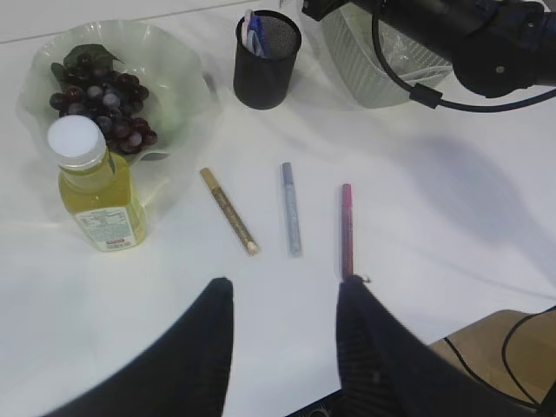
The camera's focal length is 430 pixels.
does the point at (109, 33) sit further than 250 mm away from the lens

Yes.

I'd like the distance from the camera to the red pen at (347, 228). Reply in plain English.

544 mm or so.

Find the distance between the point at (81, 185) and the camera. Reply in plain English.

I'd estimate 364 mm.

